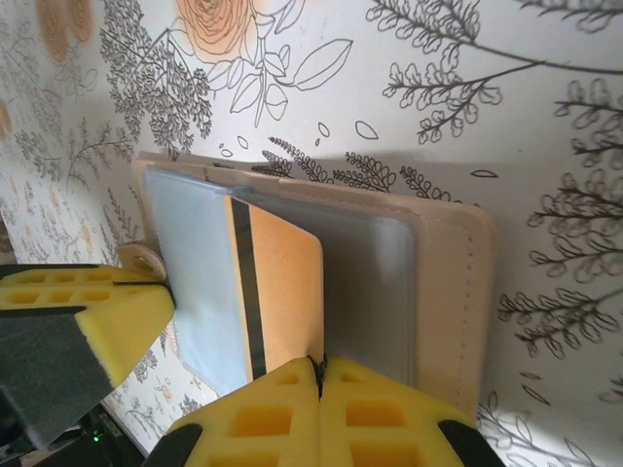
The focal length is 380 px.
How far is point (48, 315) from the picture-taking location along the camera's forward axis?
12.8cm

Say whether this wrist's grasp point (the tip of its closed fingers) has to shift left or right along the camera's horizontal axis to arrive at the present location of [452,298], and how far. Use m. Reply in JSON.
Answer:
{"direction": "right", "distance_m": 0.029}

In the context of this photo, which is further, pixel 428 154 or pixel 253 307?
pixel 253 307

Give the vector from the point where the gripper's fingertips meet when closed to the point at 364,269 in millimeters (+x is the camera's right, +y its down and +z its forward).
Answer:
(11, -27, 2)

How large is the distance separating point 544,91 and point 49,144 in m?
0.303

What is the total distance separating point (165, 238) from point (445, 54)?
13.2 cm

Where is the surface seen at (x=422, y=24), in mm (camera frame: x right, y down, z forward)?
(22, -42, 75)

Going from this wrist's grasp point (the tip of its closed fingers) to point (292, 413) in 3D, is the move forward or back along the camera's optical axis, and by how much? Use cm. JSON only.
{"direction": "back", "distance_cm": 2.4}

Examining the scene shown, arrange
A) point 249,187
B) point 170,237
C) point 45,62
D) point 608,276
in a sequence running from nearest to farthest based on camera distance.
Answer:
point 608,276 → point 249,187 → point 170,237 → point 45,62

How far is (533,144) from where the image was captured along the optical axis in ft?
0.224

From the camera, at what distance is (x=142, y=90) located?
0.157 m

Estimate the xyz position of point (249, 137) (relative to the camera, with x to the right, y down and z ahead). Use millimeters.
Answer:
(-20, -30, 120)

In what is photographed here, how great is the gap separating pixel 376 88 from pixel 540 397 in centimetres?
7.6

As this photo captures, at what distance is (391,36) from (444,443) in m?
0.077

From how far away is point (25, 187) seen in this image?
35.0cm

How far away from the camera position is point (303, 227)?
0.106 m

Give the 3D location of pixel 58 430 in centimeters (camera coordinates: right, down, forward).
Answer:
(-9.6, 7.4, 14.1)

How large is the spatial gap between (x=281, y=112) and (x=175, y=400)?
0.204 meters

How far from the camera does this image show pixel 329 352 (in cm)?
11.3

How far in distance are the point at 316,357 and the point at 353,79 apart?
0.070 meters

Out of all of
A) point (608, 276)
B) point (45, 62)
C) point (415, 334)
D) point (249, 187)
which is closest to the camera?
point (608, 276)

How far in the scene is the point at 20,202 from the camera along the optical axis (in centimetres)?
38.1

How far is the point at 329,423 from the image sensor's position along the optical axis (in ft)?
0.208

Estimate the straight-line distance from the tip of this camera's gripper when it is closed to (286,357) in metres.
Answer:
0.023

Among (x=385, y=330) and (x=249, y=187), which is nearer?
(x=385, y=330)

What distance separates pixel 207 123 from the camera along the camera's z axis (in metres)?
0.132
